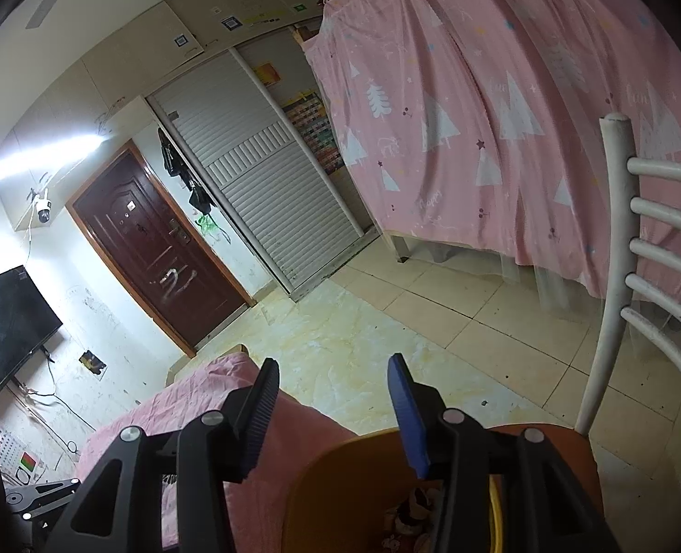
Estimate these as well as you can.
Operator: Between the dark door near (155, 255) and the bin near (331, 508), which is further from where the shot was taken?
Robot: dark door
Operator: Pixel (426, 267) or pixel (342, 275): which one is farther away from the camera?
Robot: pixel (342, 275)
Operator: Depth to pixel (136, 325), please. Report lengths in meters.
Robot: 2.2
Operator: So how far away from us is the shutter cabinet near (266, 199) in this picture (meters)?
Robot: 1.9
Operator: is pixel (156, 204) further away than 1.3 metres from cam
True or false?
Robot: True
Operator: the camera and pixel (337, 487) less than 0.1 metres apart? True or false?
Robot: False
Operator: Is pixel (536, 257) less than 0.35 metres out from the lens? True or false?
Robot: False
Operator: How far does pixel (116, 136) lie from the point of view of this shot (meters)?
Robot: 1.6
